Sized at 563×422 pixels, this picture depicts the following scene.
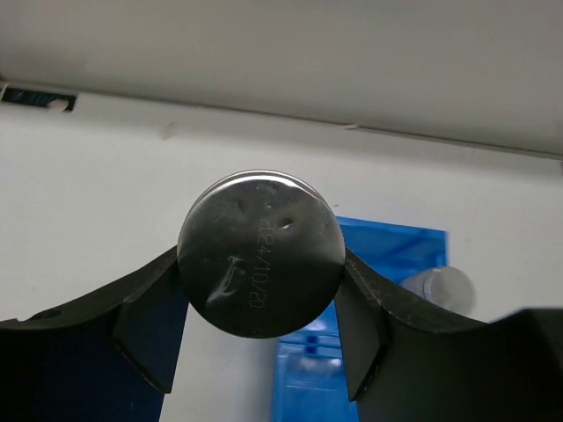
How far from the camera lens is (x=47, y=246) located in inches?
18.71

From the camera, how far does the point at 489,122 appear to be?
574 millimetres

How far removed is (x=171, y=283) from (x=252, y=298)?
2.8cm

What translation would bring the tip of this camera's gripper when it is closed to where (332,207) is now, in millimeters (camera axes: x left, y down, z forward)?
(-96, -27, 396)

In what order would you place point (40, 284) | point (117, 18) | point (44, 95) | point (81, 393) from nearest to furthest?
point (81, 393) → point (117, 18) → point (40, 284) → point (44, 95)

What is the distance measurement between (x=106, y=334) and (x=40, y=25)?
0.540 m

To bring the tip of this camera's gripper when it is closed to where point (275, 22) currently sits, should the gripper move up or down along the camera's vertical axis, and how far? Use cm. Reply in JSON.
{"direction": "up", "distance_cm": 25.3}

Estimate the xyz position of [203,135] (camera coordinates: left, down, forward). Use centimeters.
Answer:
(11.5, -12.7, 55.7)

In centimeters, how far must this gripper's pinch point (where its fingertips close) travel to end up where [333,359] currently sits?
27.4

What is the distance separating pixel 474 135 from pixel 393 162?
163 mm

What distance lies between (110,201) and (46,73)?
232 millimetres

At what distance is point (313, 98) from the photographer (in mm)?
544

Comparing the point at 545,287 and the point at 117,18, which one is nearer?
the point at 117,18

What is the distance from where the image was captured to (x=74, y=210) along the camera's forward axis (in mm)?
495

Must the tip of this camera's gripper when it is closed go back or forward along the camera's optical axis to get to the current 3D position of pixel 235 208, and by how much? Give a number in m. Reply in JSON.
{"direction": "back", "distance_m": 0.035}

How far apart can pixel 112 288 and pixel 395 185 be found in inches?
21.41

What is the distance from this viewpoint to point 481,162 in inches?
24.07

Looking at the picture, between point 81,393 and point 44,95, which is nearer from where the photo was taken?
point 81,393

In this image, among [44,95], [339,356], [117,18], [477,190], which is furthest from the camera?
[477,190]

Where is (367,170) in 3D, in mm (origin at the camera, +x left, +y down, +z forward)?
(-154, -72, 575)

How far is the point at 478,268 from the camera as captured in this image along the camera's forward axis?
0.545 m

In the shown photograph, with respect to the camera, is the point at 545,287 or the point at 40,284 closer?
the point at 40,284

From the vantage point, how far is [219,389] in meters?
0.445

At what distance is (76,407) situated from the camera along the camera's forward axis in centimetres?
6.7

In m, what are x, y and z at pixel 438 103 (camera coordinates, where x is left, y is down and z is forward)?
(-0.257, -0.175, 0.539)

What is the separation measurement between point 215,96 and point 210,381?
0.422m

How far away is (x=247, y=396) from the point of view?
17.57 inches
